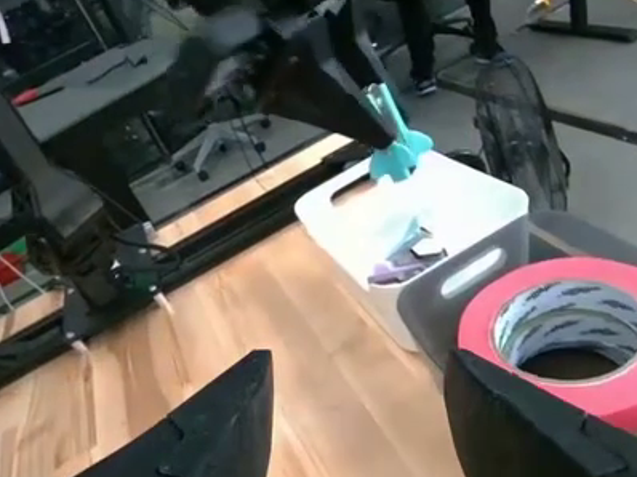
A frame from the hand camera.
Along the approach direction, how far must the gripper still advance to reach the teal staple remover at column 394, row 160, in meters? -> approx. 0.214 meters
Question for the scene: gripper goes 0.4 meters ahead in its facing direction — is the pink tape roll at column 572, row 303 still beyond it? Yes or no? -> no
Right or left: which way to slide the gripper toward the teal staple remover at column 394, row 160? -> right
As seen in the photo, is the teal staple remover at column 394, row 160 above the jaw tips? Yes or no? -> yes
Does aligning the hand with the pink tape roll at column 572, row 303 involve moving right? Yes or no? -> yes
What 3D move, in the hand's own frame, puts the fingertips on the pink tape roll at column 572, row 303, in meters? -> right: 0.148 meters, down: 0.070 meters, forward: 0.200 meters
